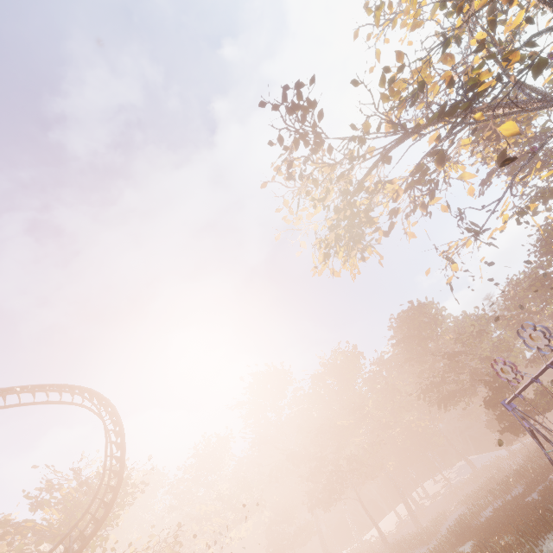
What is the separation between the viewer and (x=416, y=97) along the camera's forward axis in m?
15.3

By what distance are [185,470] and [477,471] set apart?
2542 inches

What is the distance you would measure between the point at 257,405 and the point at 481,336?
50505mm

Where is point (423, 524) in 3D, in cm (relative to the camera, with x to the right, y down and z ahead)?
(3004, 5047, 5638)

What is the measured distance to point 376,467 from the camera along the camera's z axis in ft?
176

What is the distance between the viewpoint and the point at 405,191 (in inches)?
741

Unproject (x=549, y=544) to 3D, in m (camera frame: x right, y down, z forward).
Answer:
(13.92, 13.66, 14.08)

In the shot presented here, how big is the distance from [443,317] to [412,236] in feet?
119

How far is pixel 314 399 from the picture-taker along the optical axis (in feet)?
208

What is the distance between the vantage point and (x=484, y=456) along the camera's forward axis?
7919cm

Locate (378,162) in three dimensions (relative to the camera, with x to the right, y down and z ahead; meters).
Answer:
(7.03, -7.93, 19.14)

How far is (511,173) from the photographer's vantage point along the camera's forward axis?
36750mm

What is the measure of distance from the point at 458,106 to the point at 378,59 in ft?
31.4

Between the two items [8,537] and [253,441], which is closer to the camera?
[8,537]

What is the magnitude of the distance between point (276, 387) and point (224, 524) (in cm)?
2818

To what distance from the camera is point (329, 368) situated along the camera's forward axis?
2719 inches

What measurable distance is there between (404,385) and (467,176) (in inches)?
2147

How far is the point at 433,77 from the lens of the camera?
53.0 feet

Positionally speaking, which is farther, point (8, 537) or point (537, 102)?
point (8, 537)

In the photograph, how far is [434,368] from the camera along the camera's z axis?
52531 mm

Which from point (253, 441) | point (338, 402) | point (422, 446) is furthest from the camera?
point (422, 446)

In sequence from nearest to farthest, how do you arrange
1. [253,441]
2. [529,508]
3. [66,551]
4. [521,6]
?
1. [66,551]
2. [521,6]
3. [529,508]
4. [253,441]
